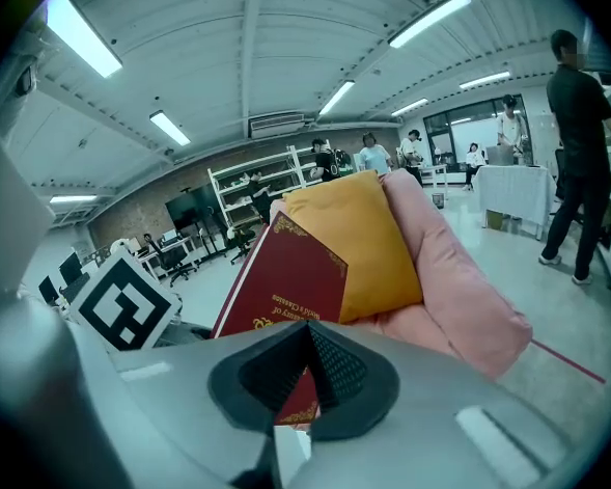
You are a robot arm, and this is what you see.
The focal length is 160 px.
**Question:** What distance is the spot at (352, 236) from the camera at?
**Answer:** The depth is 1.5 ft.

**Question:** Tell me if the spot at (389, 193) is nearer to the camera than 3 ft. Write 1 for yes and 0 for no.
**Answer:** 1

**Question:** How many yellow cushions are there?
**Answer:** One

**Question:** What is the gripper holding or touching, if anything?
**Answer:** A dark red book

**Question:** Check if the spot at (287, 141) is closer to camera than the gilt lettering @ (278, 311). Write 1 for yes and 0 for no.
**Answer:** 0

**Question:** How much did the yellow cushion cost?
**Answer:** Can't tell from the photo

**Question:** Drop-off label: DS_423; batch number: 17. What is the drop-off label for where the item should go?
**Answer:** The drop-off label is DS_423.

